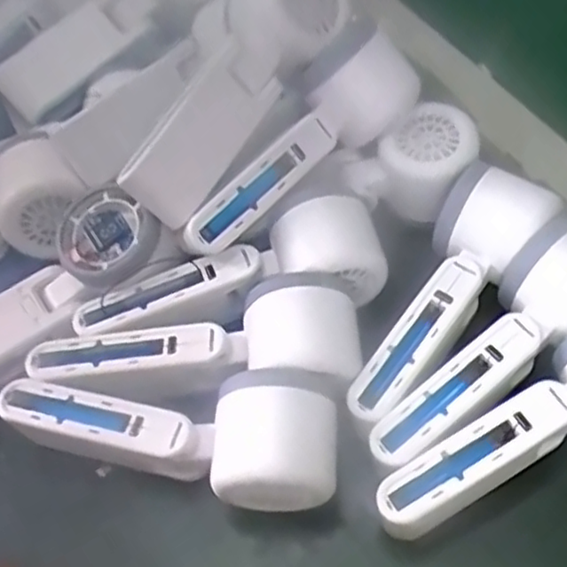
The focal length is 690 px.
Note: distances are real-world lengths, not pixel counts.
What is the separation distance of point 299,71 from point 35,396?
22.3cm

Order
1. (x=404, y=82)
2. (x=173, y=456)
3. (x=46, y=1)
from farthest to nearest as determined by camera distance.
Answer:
1. (x=46, y=1)
2. (x=404, y=82)
3. (x=173, y=456)

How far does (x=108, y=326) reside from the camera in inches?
14.35

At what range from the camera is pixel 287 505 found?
1.058 feet

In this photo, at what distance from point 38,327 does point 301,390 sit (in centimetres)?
15.6

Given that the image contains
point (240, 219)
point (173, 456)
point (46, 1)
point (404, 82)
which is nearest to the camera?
point (173, 456)

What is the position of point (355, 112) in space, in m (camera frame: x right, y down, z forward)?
(0.042, -0.100, 0.408)

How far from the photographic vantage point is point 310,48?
1.289ft

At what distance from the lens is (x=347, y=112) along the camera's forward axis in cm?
40.4

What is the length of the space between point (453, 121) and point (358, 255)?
99mm

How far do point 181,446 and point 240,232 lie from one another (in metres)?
0.116

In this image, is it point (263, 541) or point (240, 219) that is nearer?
point (263, 541)

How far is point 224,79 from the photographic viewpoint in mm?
379

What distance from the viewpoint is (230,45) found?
1.279 ft

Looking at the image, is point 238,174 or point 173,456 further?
point 238,174

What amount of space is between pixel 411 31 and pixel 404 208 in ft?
0.347

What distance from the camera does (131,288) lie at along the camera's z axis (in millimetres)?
374

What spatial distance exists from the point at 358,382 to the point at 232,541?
0.099 m

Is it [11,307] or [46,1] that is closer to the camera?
[11,307]

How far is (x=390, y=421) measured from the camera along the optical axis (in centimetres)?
32.2

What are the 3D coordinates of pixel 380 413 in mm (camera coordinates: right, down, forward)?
(46, 62, 326)

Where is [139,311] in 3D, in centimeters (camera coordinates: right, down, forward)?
(-7.5, 1.5, 36.7)

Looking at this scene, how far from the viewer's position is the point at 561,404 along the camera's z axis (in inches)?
12.15
